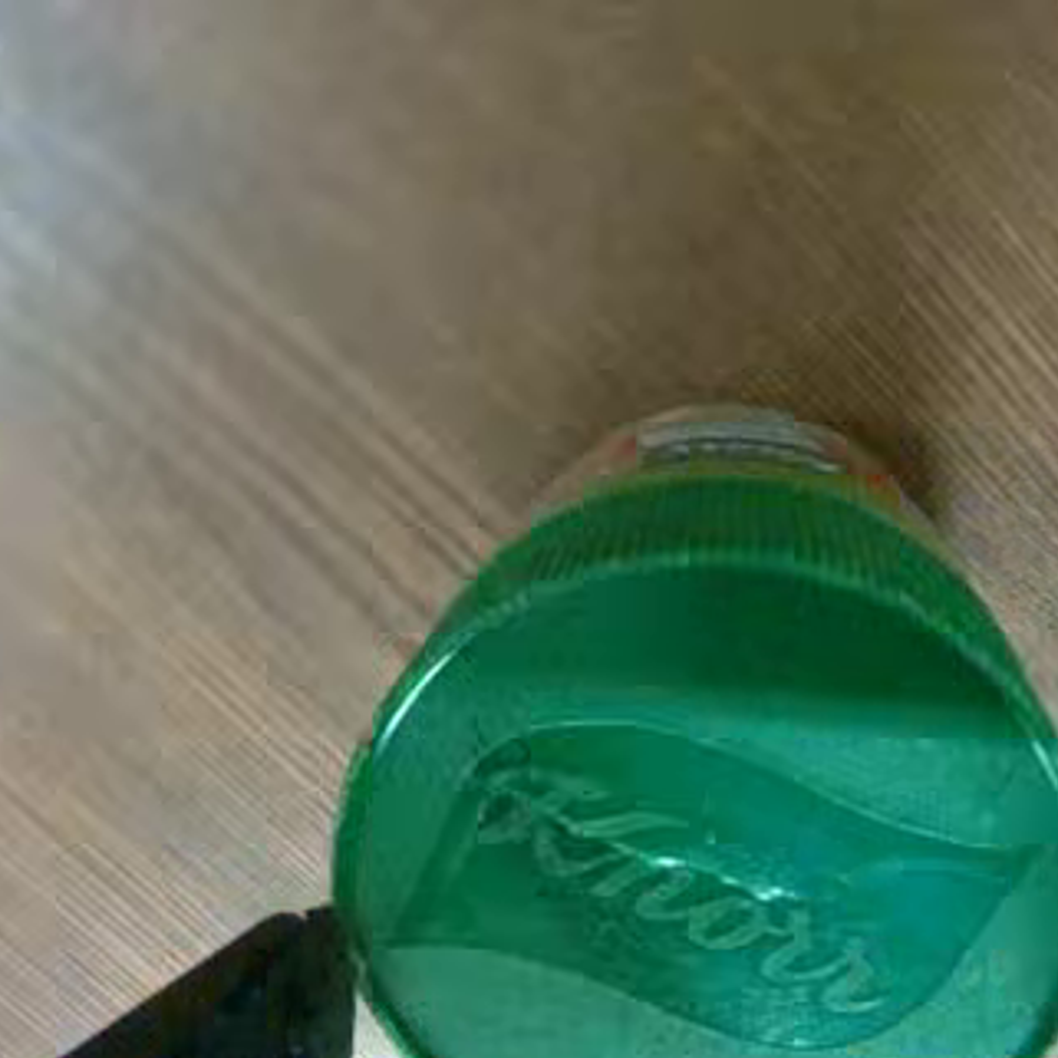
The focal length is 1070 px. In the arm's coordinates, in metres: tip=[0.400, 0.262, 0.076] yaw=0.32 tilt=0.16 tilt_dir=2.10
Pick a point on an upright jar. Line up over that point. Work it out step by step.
Upright jar: at (716, 875)
Where the gripper would land: (677, 981)
Offset right in the picture ≈ 0.004 m
Offset up in the picture ≈ 0.011 m
Picture right, in the arm's axes = (cos(yaw), sin(yaw)) = (cos(0.32), sin(0.32)) = (0.949, 0.315)
Picture up, in the arm's axes = (-sin(yaw), cos(yaw)) = (-0.315, 0.949)
Move = offset right × picture right + offset up × picture up = 0.004 × (0.949, 0.315) + 0.011 × (-0.315, 0.949) = (0.000, 0.012) m
Target = tip + move = (0.400, 0.262) + (0.000, 0.012) = (0.400, 0.274) m
Length of the move = √(0.000² + 0.012²) = 0.012 m
Lined up already (within 0.02 m)? 0.012 < 0.02, so yes
